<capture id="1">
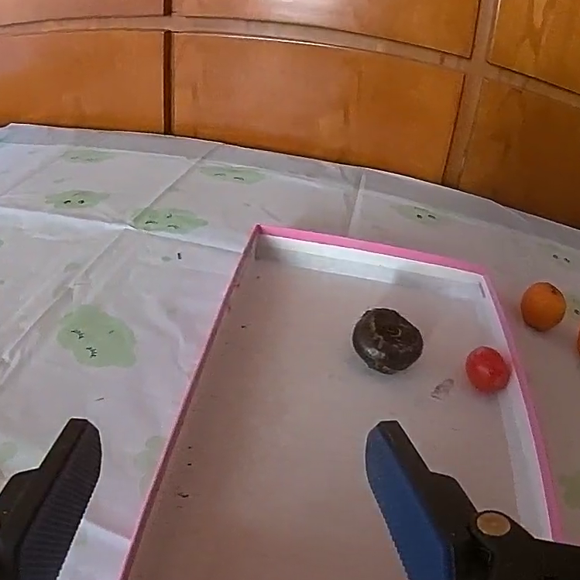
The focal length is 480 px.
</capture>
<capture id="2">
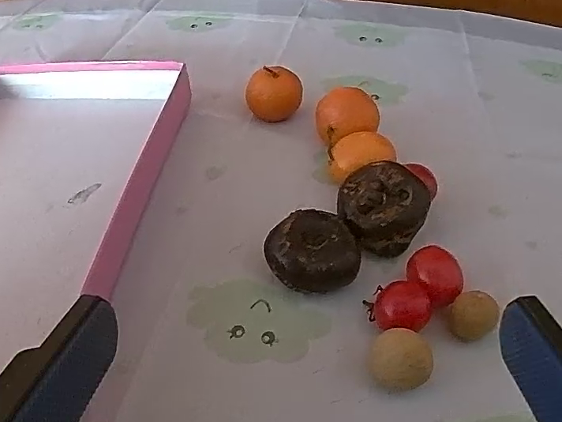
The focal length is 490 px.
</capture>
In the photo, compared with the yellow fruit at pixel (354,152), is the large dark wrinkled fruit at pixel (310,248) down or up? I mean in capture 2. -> Down
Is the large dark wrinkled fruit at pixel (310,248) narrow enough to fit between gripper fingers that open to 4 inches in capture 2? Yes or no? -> Yes
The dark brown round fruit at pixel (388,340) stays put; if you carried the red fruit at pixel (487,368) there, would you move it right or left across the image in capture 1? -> Left
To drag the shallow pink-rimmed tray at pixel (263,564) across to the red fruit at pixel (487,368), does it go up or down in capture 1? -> Up
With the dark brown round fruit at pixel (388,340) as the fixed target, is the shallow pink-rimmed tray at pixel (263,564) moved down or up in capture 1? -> Up
